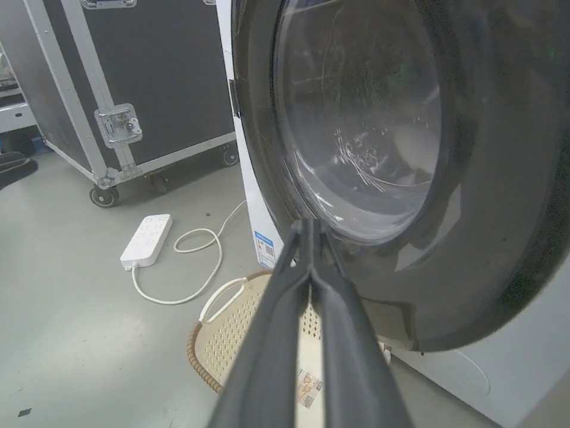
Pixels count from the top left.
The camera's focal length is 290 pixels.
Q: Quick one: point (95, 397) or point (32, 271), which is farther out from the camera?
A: point (32, 271)
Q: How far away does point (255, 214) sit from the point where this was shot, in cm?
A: 67.7 centimeters
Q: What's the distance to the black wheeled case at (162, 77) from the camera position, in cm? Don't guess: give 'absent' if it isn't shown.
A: 101.7 centimeters
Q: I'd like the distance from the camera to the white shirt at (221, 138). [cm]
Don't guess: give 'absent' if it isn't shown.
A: absent
